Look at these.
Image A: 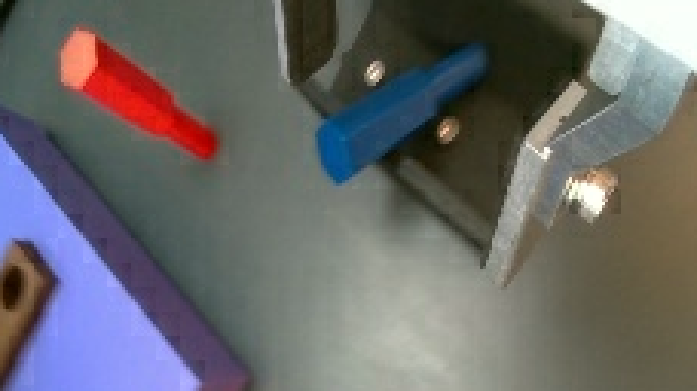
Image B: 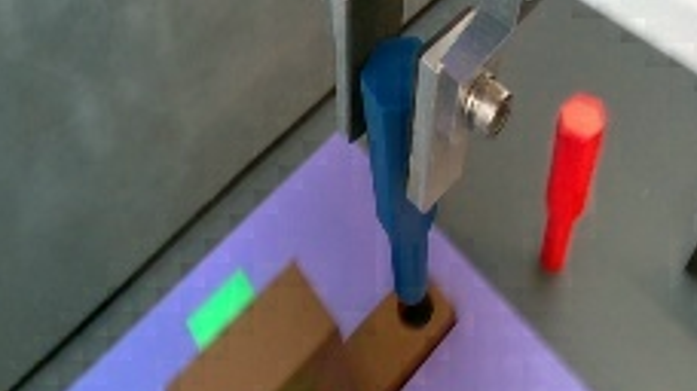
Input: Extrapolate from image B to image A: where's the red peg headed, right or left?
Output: left
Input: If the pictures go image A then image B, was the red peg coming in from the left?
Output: yes
